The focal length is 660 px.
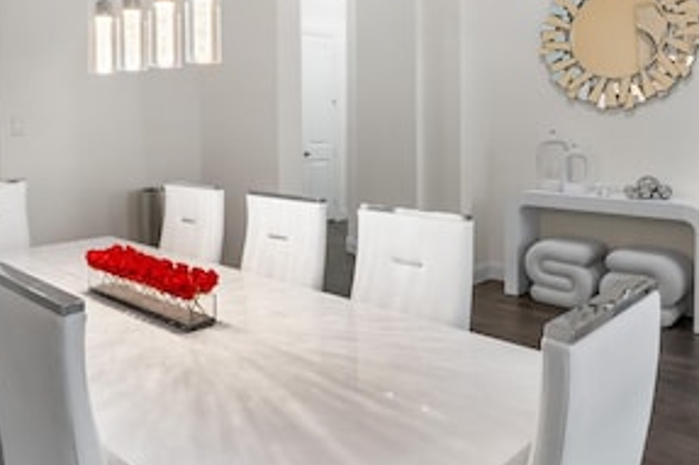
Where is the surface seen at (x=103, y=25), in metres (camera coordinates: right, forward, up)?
(-0.83, 2.06, 0.69)

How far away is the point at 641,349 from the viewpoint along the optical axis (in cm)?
118

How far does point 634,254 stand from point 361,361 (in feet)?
9.64

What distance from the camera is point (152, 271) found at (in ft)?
6.55

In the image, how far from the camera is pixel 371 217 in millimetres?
2347

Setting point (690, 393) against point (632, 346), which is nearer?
point (632, 346)

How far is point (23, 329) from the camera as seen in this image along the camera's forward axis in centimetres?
111

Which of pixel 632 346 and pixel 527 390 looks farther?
pixel 527 390

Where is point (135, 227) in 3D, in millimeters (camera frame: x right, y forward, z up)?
(-1393, 4170, 42)

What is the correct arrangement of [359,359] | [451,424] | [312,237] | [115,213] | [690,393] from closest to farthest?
[451,424] → [359,359] → [312,237] → [690,393] → [115,213]

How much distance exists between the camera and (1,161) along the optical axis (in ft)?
11.5

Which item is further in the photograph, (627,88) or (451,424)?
(627,88)

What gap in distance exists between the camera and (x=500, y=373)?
1609mm

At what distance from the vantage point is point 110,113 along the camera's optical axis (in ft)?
13.0

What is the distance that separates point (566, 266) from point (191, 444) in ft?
11.3

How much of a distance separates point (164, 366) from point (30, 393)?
0.49 metres

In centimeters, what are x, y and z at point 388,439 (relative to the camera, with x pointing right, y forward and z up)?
(6, 130, -37)

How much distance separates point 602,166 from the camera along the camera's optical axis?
4.45 meters

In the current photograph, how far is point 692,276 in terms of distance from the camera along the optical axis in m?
4.15

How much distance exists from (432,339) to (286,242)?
95cm

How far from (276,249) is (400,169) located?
244 cm

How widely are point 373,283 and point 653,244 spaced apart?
2.68m

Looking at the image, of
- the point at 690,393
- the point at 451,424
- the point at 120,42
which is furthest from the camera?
the point at 690,393
